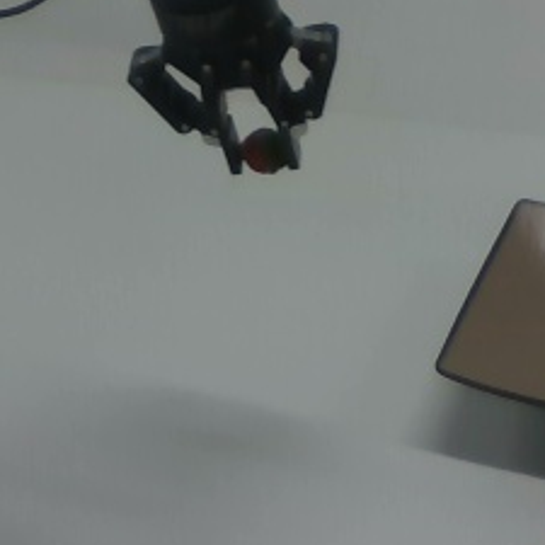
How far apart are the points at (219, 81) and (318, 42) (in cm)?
6.9
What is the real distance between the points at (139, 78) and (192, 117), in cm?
4.9
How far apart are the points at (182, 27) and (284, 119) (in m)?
0.109
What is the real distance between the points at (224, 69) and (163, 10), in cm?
6.9
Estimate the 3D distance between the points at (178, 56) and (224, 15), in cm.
6.6
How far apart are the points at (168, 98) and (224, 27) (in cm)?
9.2
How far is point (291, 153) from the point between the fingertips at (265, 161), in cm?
2.8
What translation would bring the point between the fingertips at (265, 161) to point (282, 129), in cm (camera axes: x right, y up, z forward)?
0.9, 2.0, -3.7
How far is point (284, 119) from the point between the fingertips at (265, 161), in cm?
5.3
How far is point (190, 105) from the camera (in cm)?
96.1
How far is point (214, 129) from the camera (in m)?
0.952
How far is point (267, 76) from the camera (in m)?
0.913
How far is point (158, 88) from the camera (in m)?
0.935
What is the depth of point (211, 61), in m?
0.907
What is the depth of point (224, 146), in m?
0.964
